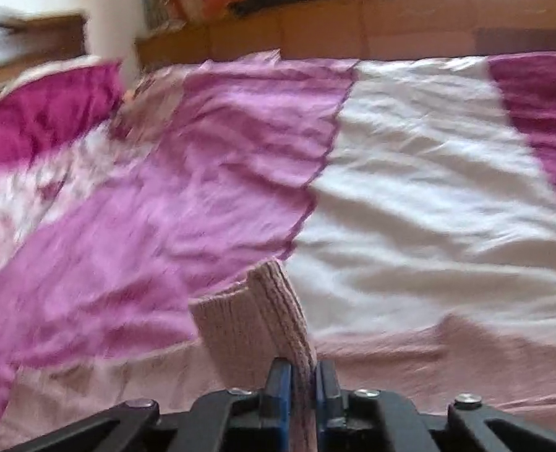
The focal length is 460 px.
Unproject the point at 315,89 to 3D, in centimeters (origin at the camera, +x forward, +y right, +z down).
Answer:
(96.2, 7.8, -29.3)

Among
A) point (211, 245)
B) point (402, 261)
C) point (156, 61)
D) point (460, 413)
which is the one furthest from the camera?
point (156, 61)

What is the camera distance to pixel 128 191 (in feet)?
2.494

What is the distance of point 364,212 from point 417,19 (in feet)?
6.303

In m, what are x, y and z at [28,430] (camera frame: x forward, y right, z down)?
(0.278, -0.185, 0.145)

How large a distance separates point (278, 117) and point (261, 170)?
0.620 ft

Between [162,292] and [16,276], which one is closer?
[162,292]

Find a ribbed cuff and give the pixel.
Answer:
(257,314)

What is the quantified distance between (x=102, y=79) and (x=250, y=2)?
1267 mm

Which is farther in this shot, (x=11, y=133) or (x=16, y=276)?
(x=11, y=133)

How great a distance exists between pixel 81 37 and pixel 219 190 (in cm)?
166.6

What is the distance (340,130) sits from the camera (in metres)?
0.755

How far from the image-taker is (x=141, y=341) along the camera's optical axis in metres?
0.379

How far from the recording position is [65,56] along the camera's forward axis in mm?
1762

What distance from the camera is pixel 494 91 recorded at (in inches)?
30.99

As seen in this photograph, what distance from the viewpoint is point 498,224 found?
0.421 meters

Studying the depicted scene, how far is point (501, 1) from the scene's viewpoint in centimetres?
190.0

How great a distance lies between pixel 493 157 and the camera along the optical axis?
555 mm
